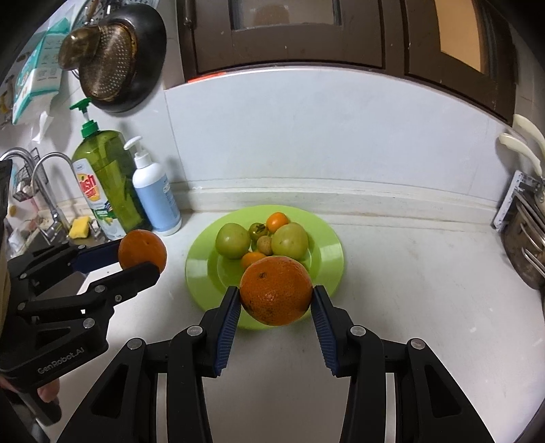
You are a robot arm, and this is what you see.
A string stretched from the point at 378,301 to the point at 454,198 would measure 29.6 centimetres.
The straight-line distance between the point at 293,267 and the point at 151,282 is 9.8 centimetres.
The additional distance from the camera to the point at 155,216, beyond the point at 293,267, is 21.0 centimetres.
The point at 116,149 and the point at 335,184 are 38.3 centimetres apart.
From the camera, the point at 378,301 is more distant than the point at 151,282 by 11.2 centimetres.
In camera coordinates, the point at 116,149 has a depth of 25.3 centimetres.
